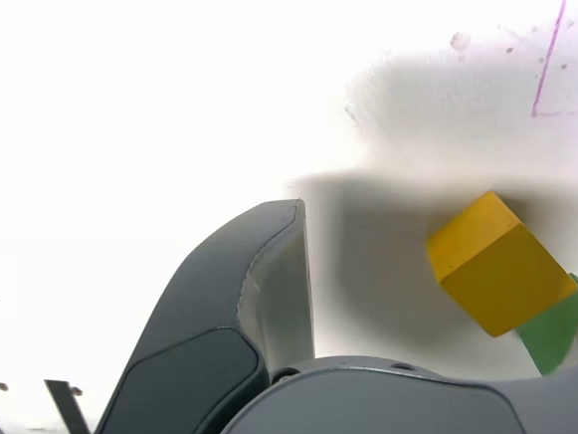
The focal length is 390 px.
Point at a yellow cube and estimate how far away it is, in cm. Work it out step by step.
Location: (497, 265)
Edges: (452, 221), (535, 314)
Size in pixels = √((535 - 452)² + (314 - 221)²) = 125 px
Actual size ≈ 5.3 cm
Depth = focal length × actual size / size in pixels = 390 × 5.3 / 125 = 16.5 cm
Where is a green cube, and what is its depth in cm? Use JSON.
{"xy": [553, 333], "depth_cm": 18.4}
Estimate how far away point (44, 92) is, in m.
0.19
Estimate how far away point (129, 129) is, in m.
0.19
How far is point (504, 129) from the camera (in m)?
0.17
